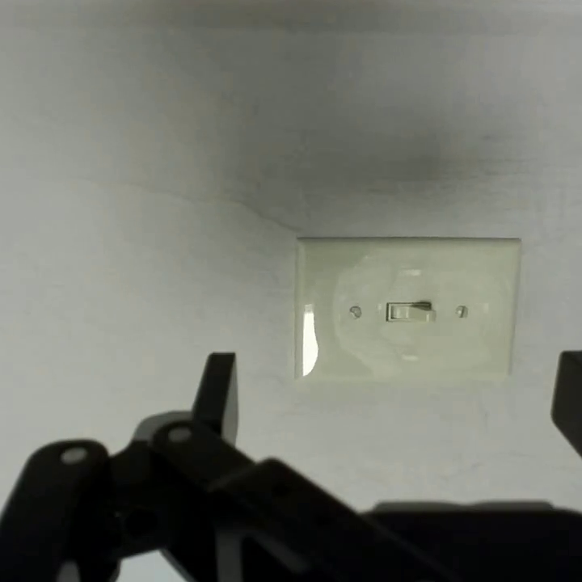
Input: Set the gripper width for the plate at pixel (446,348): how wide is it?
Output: 3.3 in.
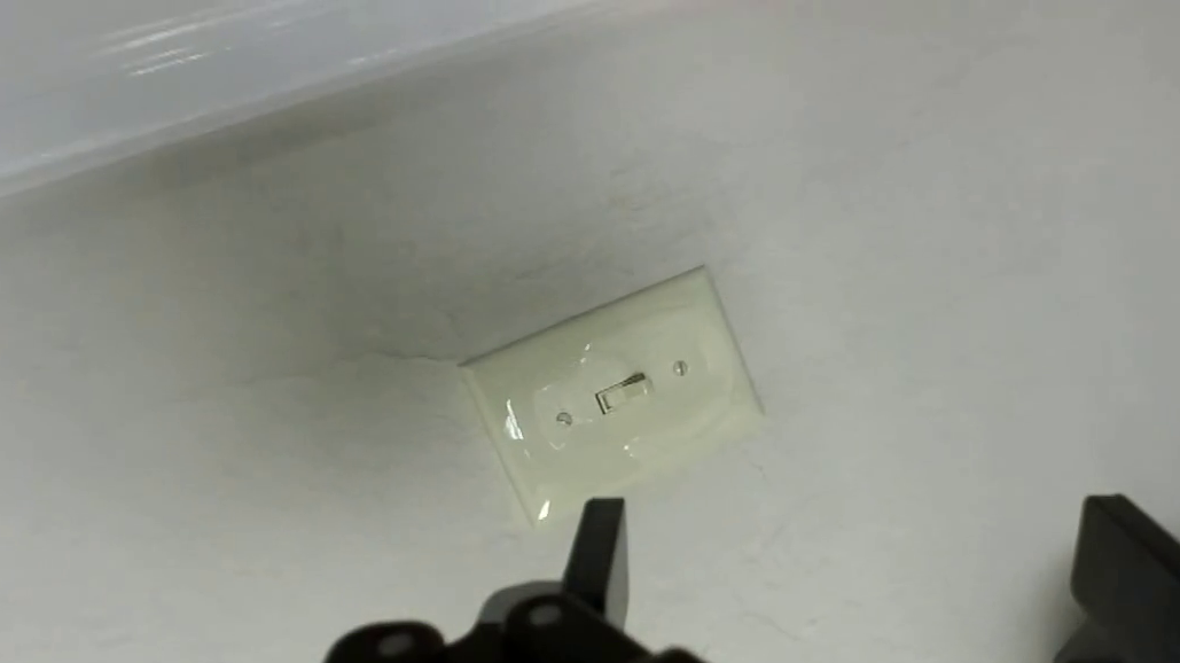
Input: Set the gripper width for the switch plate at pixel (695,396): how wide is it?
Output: 3.3 in.
